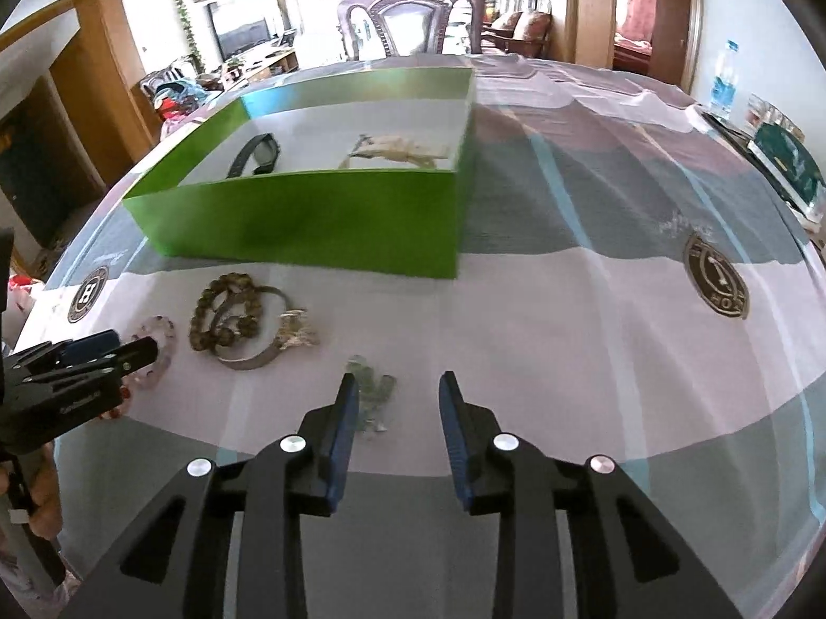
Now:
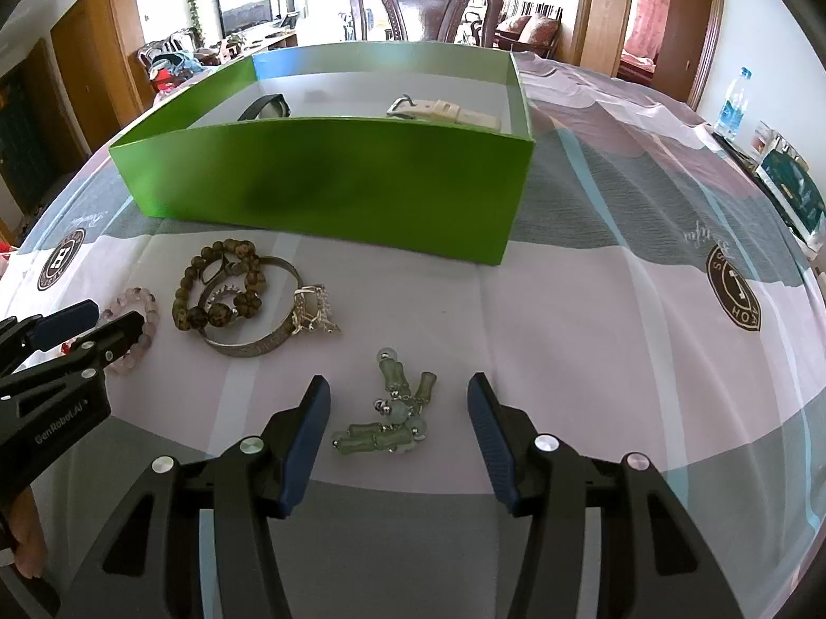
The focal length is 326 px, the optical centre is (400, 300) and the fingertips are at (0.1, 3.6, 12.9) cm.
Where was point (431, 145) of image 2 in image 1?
[381, 186]
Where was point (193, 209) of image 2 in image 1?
[201, 247]
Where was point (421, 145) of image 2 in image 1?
[373, 186]
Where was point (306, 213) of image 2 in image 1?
[293, 246]
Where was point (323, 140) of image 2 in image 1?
[298, 189]
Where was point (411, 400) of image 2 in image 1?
[373, 398]
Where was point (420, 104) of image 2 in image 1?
[377, 141]
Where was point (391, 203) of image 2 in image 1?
[355, 235]
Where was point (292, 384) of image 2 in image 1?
[284, 389]
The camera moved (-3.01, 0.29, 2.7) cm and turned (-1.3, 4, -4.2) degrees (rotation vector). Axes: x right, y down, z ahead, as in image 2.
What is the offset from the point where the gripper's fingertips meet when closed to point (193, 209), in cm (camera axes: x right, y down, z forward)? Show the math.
Same point in image 1: (201, 247)
Lens distortion: too large to triangulate
Estimated depth: about 18.0 cm
Right of the camera: about -13.9 cm
Down from the camera: about -6.1 cm
From the fingertips = (right, down, depth) - fingertips = (-13.9, -6.1, 18.0) - (0.1, 3.6, 12.9) = (-14.0, -9.7, 5.1) cm
Between the fingers? no
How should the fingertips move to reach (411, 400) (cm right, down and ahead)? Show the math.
Same point in image 1: (373, 398)
Lens distortion: small
With the camera's turn undone = (373, 398) rotated by (1.3, -4, 4.2) degrees = (343, 388)
Shift in x = 343 - 411 = -68 px
Pixels from centre = 343 - 400 = -57 px
Depth = (focal length * move right - pixels from centre * move ahead) / shift = (326 * (-3.01) - (-57) * 2.7) / (-68) = (-981.26 - (-153.9)) / (-68) = -827.36 / (-68) = 12.2 cm
Right of the camera: about 0.4 cm
Down from the camera: about 3.9 cm
From the fingertips = (right, down, depth) - fingertips = (0.4, 3.9, 12.2) - (0.1, 3.6, 12.9) = (0.3, 0.3, -0.7) cm
Between the fingers? yes
